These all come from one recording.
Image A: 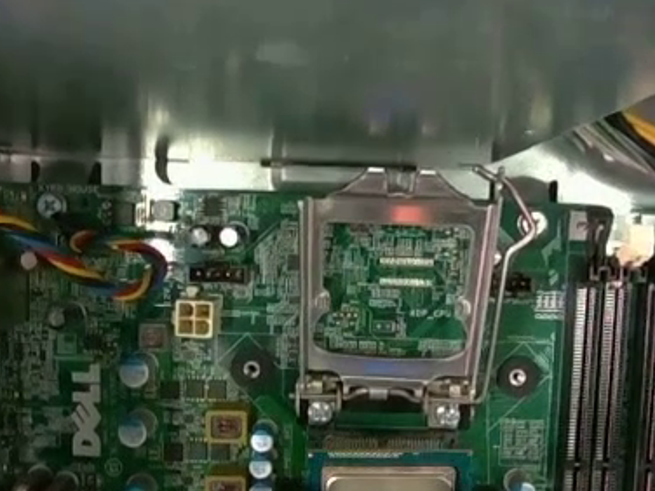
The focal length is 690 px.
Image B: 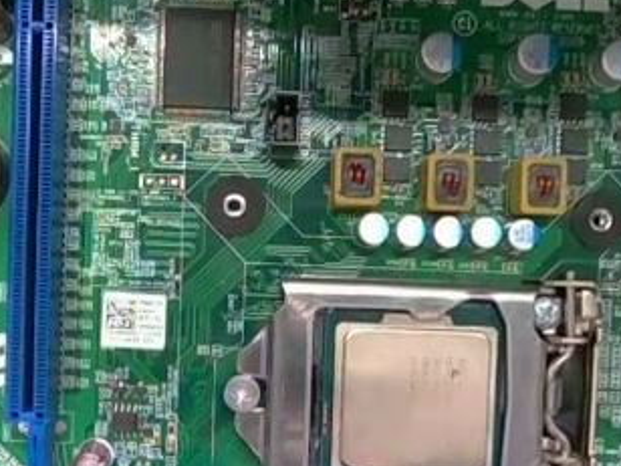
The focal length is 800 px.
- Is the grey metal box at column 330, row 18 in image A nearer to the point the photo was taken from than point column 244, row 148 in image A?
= yep
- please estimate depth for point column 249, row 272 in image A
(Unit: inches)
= 7.6
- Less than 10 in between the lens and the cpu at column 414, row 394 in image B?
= yep
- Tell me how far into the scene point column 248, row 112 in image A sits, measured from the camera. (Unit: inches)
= 4.5
